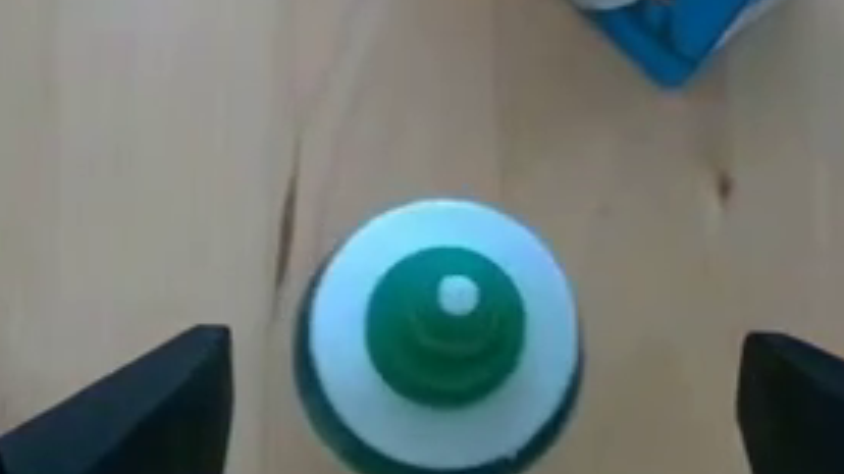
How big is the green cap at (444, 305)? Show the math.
True size: about 1.5 cm
Endpoints: (444, 246), (444, 405)
Apparent size = 405 - 246 = 159 px
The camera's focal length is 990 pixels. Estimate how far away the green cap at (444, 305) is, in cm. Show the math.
Distance from the camera = focal length * true size / apparent size = 990 * 1.5 / 159 = 9.3 cm
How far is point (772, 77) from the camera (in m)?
0.206
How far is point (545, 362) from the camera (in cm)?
9.7
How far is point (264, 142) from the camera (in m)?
0.202
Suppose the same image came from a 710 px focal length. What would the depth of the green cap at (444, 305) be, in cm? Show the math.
Distance from the camera = focal length * true size / apparent size = 710 * 1.5 / 159 = 6.7 cm
